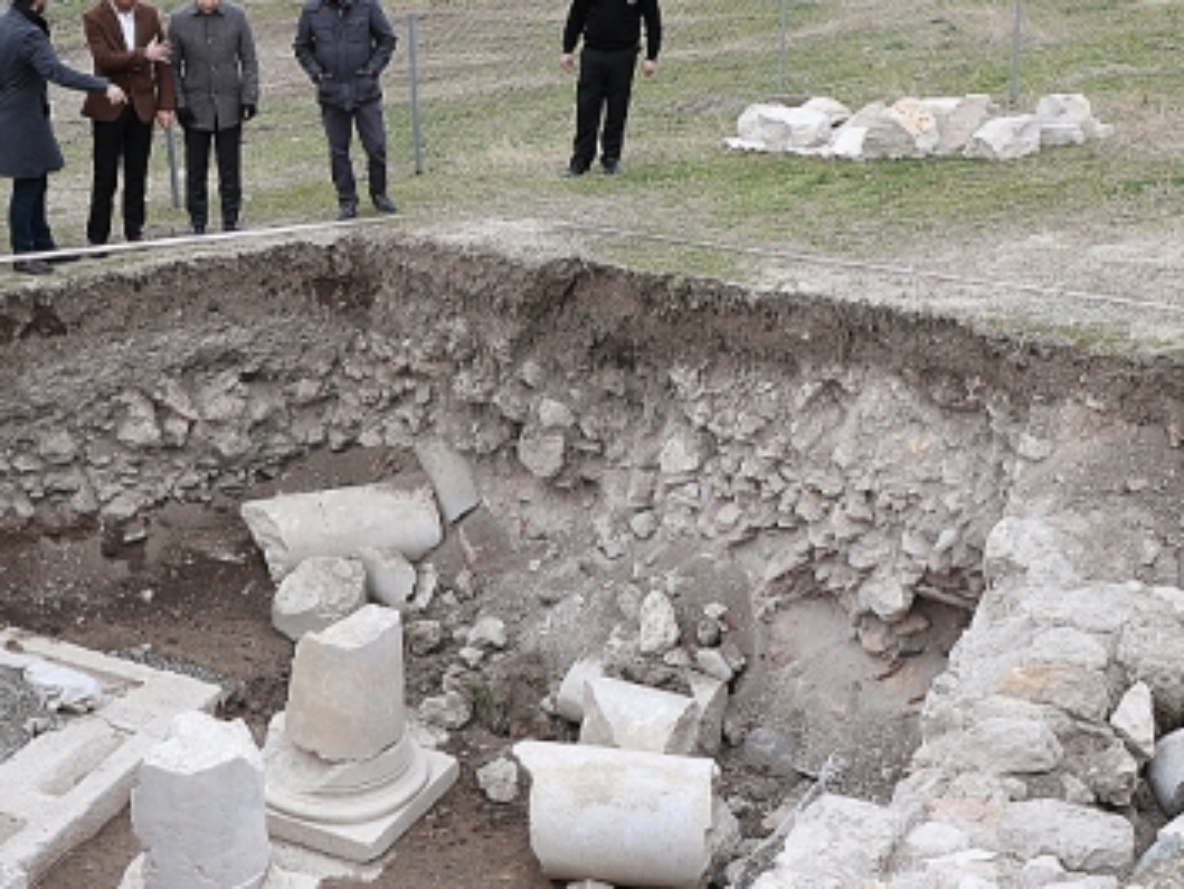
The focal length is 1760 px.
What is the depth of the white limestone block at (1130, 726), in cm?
716.8
